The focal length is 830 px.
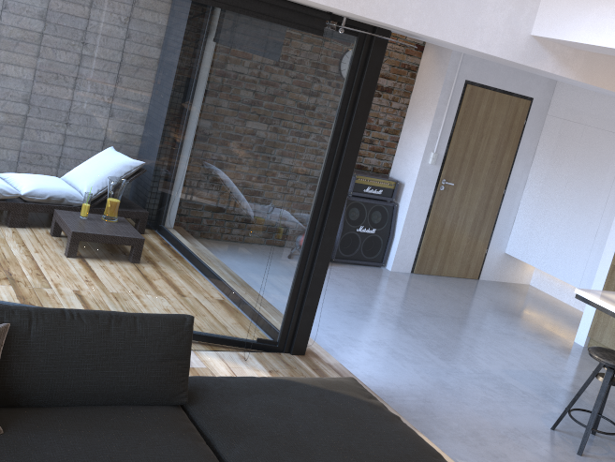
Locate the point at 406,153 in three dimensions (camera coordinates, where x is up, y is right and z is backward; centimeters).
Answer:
(83, 105, -877)

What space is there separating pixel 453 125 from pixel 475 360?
9.56ft

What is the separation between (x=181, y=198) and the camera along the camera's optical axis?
481cm

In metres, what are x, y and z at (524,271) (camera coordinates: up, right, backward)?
(-0.48, 2.57, -9.79)

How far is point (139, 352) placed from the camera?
3.20 m

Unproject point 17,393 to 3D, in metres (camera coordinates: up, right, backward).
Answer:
(-0.57, -1.02, -2.97)

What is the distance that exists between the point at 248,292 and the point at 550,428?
2278 millimetres

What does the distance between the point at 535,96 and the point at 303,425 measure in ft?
21.6

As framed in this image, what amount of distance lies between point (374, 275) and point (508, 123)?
7.40 feet

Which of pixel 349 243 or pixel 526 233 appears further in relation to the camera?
pixel 526 233

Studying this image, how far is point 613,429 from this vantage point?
232 inches

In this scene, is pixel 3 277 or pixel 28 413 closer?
pixel 28 413

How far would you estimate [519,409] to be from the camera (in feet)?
19.1

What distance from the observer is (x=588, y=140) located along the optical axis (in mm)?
8668

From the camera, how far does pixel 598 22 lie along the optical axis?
167 inches

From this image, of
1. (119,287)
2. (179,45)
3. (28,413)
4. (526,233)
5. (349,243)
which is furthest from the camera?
(526,233)

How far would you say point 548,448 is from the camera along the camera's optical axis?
528 centimetres

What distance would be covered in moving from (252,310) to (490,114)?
4.67m

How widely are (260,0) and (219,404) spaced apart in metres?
2.09

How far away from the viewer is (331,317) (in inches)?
266

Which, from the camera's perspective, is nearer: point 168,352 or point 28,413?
point 28,413

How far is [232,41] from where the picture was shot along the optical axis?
463 centimetres

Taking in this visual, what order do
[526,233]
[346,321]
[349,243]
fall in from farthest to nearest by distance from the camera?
[526,233] → [349,243] → [346,321]
